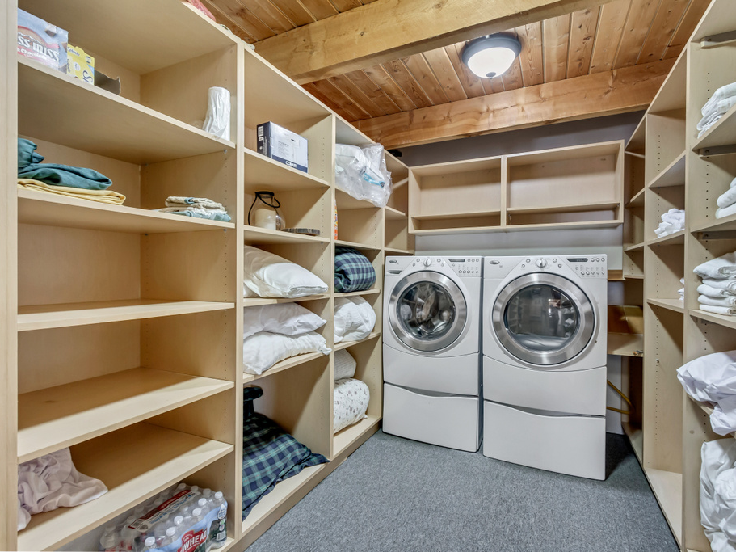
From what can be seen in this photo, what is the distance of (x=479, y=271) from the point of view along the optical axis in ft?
7.55

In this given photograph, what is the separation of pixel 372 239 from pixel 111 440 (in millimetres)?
1799

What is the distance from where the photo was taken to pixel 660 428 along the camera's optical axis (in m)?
1.99

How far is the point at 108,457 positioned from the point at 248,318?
2.29 feet

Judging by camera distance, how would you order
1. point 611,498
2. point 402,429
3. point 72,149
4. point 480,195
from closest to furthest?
point 72,149
point 611,498
point 402,429
point 480,195

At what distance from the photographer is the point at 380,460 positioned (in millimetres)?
2230

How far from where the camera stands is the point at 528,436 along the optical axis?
2.13 m

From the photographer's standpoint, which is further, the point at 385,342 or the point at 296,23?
the point at 385,342

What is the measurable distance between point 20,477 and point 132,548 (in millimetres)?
464

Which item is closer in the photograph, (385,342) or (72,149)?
(72,149)

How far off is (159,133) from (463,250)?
242cm

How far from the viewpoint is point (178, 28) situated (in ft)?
4.24

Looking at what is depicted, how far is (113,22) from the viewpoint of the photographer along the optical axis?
48.9 inches

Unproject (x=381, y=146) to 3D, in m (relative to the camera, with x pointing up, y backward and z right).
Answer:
(0.88, -2.47, 0.09)

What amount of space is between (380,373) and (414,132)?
1963 mm

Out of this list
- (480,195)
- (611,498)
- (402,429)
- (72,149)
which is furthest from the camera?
(480,195)

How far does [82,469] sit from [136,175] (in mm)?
1149

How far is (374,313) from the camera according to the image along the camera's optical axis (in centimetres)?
251

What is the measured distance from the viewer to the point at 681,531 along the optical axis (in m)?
1.47

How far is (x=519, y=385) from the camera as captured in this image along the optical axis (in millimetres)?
2149

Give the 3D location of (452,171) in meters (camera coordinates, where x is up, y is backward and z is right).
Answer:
(0.88, -3.06, 0.71)

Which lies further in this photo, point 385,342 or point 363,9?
point 385,342

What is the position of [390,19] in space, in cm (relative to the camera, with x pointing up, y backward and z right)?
(127, -180, 11)
